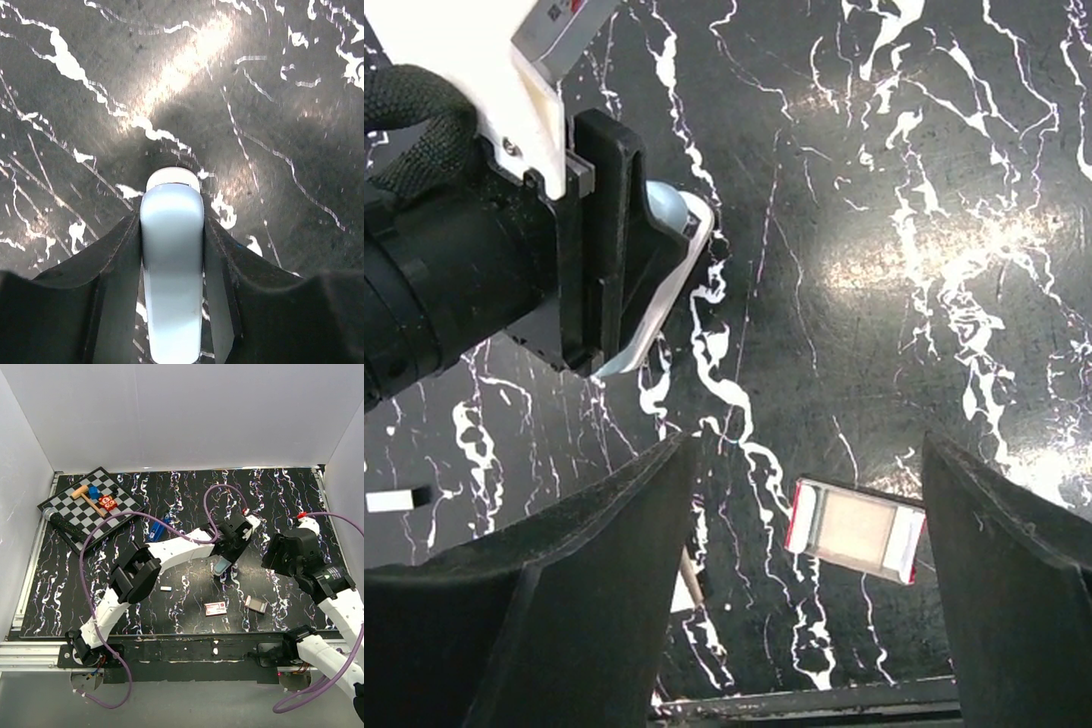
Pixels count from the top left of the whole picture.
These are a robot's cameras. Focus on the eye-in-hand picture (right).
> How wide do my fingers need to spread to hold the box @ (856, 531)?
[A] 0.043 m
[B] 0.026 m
[A]
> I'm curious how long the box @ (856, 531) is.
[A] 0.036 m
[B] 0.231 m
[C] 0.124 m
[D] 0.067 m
[D]
